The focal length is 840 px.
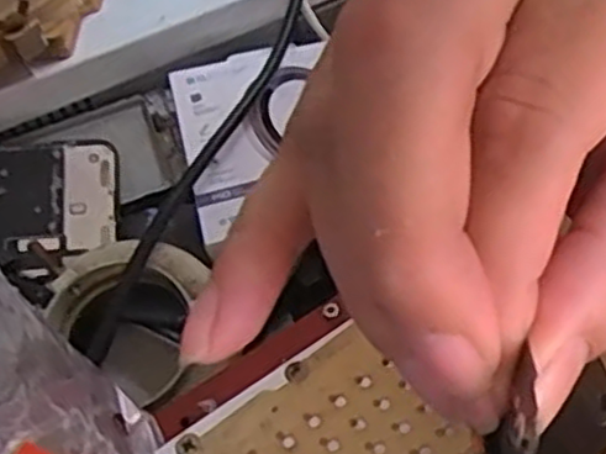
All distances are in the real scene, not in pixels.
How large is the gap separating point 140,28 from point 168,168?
0.078 m

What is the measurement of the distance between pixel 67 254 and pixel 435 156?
13.45 inches

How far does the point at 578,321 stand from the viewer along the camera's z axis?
0.445 feet

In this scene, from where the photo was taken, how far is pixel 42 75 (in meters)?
0.460

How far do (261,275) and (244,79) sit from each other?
1.008ft

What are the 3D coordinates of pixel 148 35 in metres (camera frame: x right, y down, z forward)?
(-0.081, -0.103, 0.465)

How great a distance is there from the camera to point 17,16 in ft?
1.389

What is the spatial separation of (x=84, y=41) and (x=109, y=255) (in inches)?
5.14

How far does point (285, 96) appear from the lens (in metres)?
0.450

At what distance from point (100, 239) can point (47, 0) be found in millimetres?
123

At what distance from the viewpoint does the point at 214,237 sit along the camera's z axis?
1.342 feet

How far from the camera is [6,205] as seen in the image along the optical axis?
0.439 meters

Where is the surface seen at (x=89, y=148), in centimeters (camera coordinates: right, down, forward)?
(-10.7, -4.0, 44.8)

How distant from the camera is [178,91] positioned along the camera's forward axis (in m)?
0.448

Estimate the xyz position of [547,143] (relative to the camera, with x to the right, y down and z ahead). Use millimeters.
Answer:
(38, -13, 128)

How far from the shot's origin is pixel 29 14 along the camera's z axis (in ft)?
1.411

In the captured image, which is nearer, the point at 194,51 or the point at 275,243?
the point at 275,243

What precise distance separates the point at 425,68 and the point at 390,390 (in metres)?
0.170

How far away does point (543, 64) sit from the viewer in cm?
12.9
